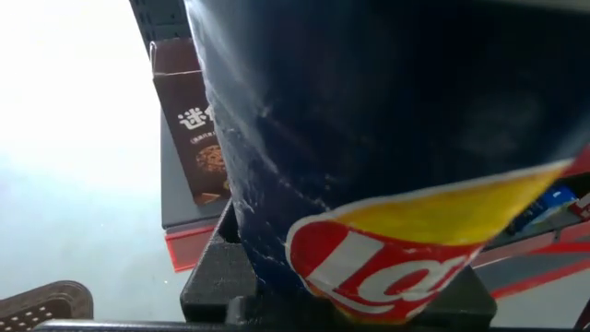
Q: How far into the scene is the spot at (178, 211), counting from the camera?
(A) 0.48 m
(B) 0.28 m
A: B
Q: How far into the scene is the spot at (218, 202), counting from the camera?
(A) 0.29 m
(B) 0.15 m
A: A
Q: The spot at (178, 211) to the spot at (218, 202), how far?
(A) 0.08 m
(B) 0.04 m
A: B
